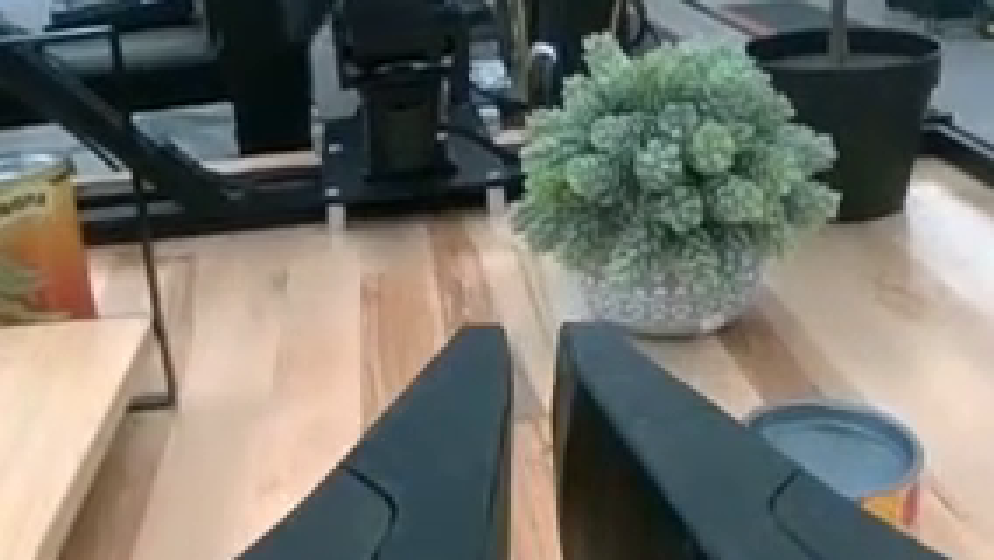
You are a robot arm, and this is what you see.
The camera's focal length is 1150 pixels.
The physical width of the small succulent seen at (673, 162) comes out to 14 centimetres.
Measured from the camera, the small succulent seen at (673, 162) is 49 centimetres away.
